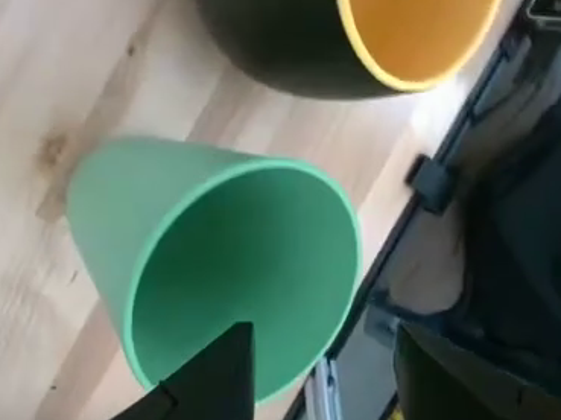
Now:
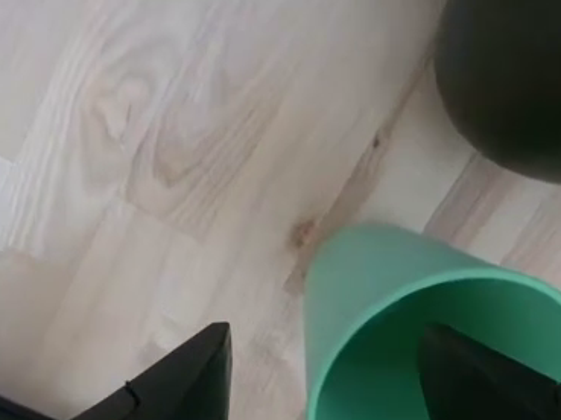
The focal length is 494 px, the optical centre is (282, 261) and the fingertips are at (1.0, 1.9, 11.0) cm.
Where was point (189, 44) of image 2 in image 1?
out of view
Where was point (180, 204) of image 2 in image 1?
out of view
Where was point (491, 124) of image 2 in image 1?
[249, 32]
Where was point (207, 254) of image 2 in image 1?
out of view
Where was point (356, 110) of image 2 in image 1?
[107, 7]
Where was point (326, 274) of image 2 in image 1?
[99, 188]
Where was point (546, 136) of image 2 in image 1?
[303, 48]
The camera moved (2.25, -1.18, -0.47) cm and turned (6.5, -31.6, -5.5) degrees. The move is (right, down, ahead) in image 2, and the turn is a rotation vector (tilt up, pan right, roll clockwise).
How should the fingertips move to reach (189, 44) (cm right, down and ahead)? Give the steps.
Same point in image 1: out of view, so can't triangulate
Depth ~ 21.7 cm
Right of the camera = (x - centre x) * depth / focal length = (189 - 282) * 21.7 / 494 = -4.1 cm
Down from the camera = (y - centre y) * depth / focal length = (44 - 261) * 21.7 / 494 = -9.5 cm
From the fingertips = (right, down, depth) - fingertips = (-4.1, -9.5, 21.7) - (1.0, 1.9, 11.0) = (-5.1, -11.4, 10.7) cm
If I closed now, would that point be between the fingertips? no
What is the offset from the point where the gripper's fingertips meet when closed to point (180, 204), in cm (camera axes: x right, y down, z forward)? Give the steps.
Same point in image 1: out of view, so can't triangulate
Depth ~ 23.8 cm
Right of the camera = (x - centre x) * depth / focal length = (180 - 282) * 23.8 / 494 = -4.9 cm
Down from the camera = (y - centre y) * depth / focal length = (204 - 261) * 23.8 / 494 = -2.7 cm
From the fingertips = (right, down, depth) - fingertips = (-4.9, -2.7, 23.8) - (1.0, 1.9, 11.0) = (-5.9, -4.6, 12.8) cm
If I closed now, would that point be between the fingertips? no
